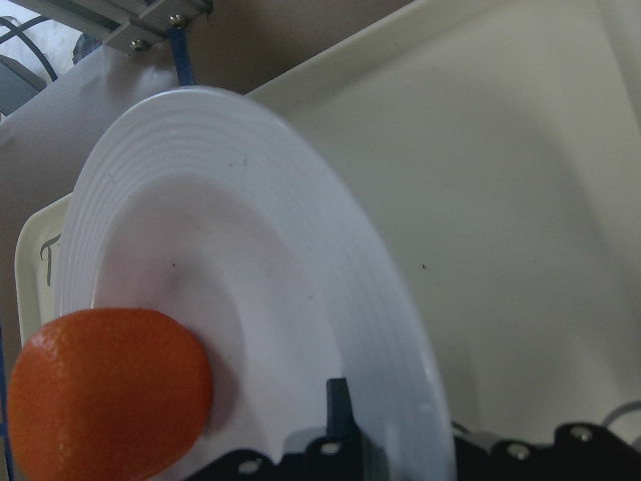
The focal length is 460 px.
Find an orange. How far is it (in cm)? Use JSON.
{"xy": [112, 391], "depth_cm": 19.1}
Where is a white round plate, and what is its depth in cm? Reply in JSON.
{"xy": [210, 219], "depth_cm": 18.5}
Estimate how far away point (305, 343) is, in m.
0.174
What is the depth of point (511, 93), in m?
0.166
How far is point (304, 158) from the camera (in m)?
0.129
